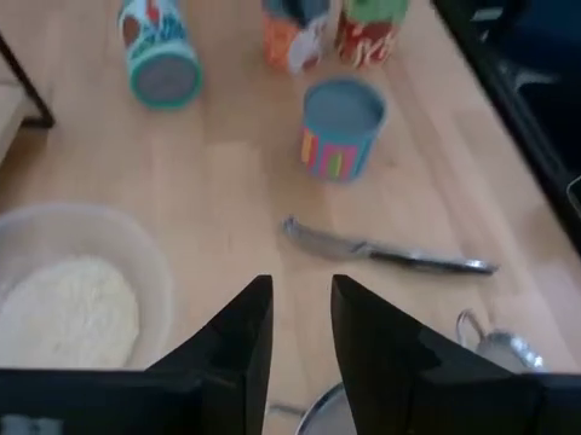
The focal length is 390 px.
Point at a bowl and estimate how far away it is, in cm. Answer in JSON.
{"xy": [40, 235], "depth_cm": 26.8}
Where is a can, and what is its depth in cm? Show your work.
Position in the image: (161, 61)
Edges: (124, 58), (191, 47)
Span in the image = sqrt((191 - 124)**2 + (58 - 47)**2) = 68 px
True span ~ 5.7 cm
Distance = focal length * true span / span in the image = 390 * 5.7 / 68 = 32.7 cm
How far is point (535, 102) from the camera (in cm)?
37.9
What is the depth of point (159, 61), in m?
0.322
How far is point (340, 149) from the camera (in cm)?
29.5
